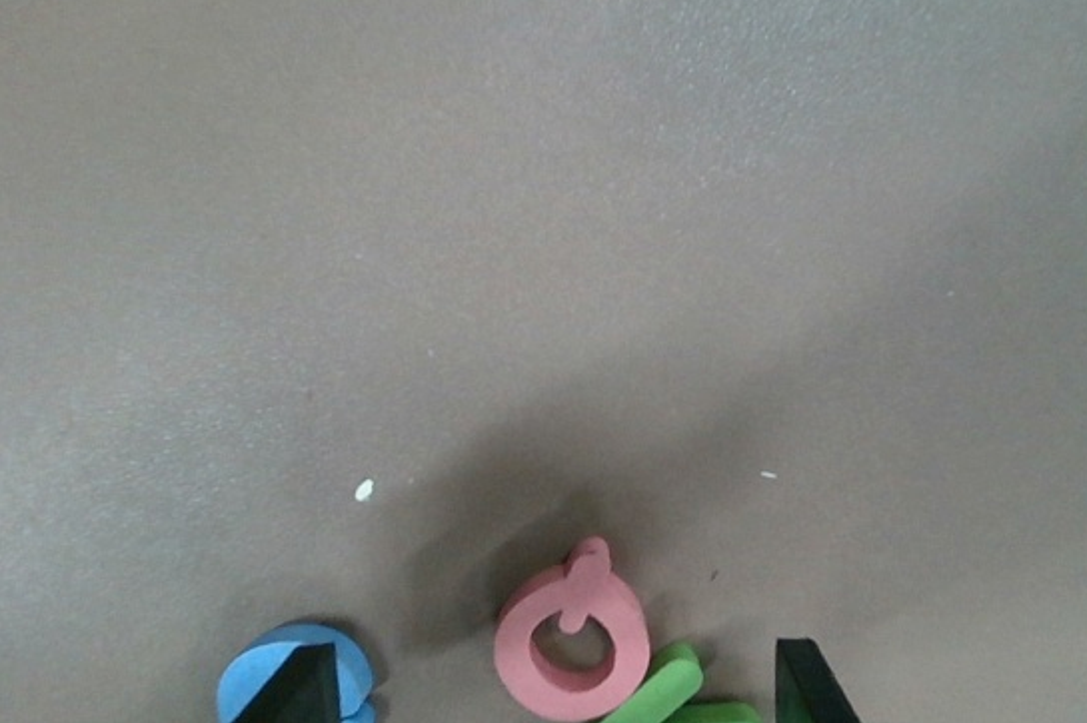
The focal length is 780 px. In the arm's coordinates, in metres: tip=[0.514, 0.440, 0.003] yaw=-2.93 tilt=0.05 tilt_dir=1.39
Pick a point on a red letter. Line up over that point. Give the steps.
Red letter: at (568, 640)
Where the gripper would land: (559, 640)
Gap right in the image ≈ 0.002 m
Gap up in the image ≈ 0.000 m
Image right, in the arm's axes = (cos(yaw), sin(yaw)) = (cos(-2.93), sin(-2.93)) = (-0.978, -0.210)
Image up, in the arm's axes = (-sin(yaw), cos(yaw)) = (0.210, -0.978)
Move = gap right × image right + gap up × image up = 0.002 × (-0.978, -0.210) + 0.000 × (0.210, -0.978) = (-0.002, 0.000) m
New position = tip + move = (0.514, 0.440) + (-0.002, 0.000) = (0.512, 0.440) m
Length of the move = √((-0.002)² + 0.000²) = 0.002 m
Lined up before moving (within 0.02 m)? 0.002 < 0.02, so yes
